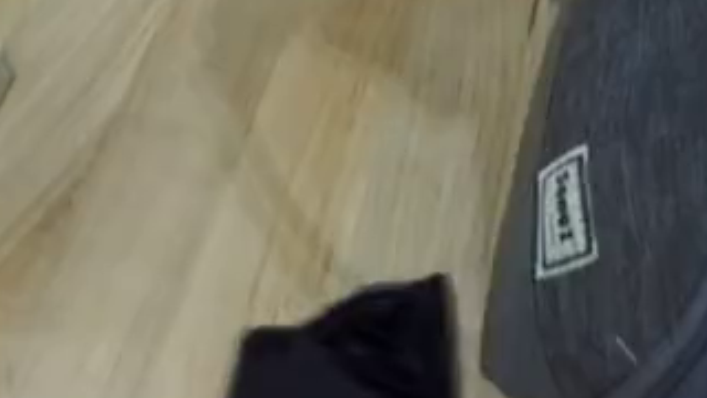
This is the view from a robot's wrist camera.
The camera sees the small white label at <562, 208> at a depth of 23 cm.
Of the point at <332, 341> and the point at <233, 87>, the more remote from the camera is the point at <233, 87>.
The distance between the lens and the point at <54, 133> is 28 cm.
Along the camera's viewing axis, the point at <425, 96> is 30 cm out.
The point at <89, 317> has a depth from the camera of 25 cm.
